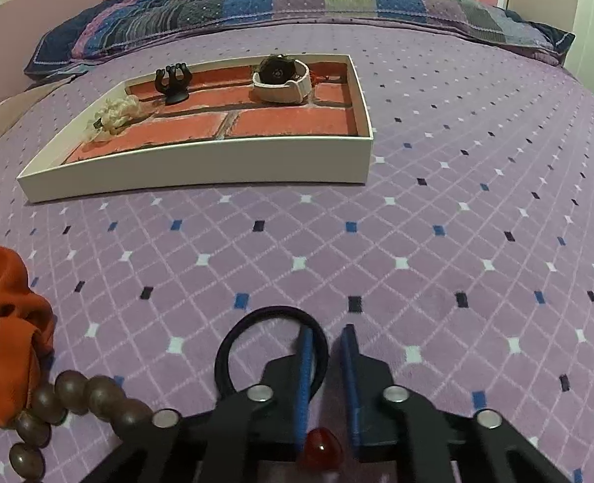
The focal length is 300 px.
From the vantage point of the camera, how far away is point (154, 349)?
4.90 inches

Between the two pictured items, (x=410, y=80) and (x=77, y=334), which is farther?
(x=410, y=80)

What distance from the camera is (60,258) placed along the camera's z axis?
170mm

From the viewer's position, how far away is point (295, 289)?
14.5cm

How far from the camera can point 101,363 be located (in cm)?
11.9

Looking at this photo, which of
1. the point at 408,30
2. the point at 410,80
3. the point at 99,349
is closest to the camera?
the point at 99,349

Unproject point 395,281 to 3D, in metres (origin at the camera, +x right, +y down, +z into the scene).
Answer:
(0.048, 0.019, 0.144)

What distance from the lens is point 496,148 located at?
0.24m

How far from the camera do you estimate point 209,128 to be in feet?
0.89

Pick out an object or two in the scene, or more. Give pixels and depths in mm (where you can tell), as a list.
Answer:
- brown wooden bead bracelet (77, 391)
- thin black hair tie (267, 311)
- white tray (200, 167): 197 mm
- watch (280, 77): 322 mm
- orange scrunchie (1, 341)
- red bead (320, 449): 85 mm

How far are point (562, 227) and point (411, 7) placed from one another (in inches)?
37.95

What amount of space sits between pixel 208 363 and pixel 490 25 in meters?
1.28

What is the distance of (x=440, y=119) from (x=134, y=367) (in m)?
0.33

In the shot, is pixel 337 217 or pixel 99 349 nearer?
pixel 99 349

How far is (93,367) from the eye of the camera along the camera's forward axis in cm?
11.7

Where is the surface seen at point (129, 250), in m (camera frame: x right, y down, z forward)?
(-0.105, 0.004, 0.170)

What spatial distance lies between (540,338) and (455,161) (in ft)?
0.52

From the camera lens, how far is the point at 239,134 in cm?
25.6
